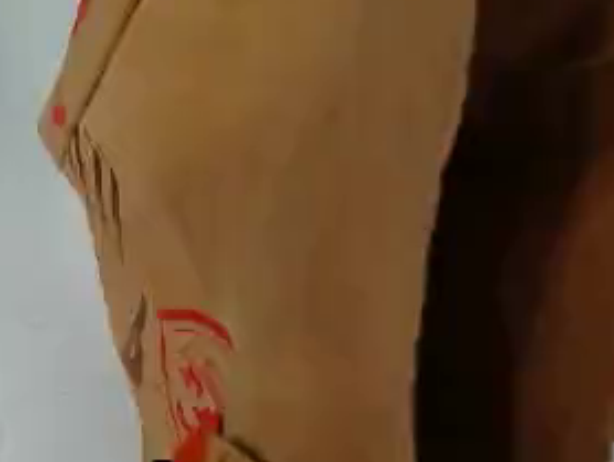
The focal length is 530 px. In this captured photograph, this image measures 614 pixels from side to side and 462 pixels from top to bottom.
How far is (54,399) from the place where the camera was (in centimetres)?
46.6

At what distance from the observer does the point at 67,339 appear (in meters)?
0.47

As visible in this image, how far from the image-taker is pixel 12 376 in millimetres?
463

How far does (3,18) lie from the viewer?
486 mm

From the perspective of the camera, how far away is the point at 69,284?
475 millimetres

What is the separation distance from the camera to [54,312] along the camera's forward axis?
472 mm

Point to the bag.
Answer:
(308, 182)

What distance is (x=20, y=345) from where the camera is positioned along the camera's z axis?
466 millimetres

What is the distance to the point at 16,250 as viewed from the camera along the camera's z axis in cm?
47.2
